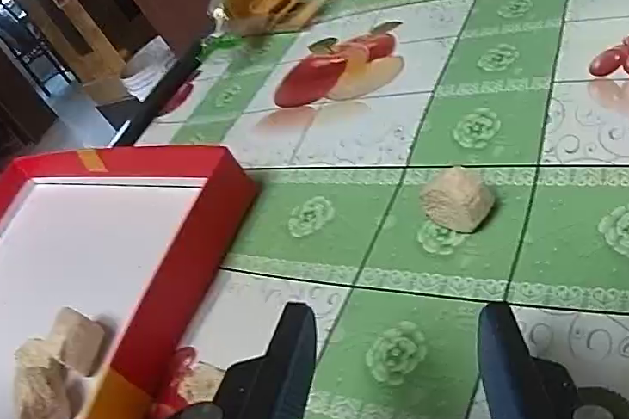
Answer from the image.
Not the length, the width: how wide is the beige cut chunk at 453,199? Round it.
Answer: 2 centimetres
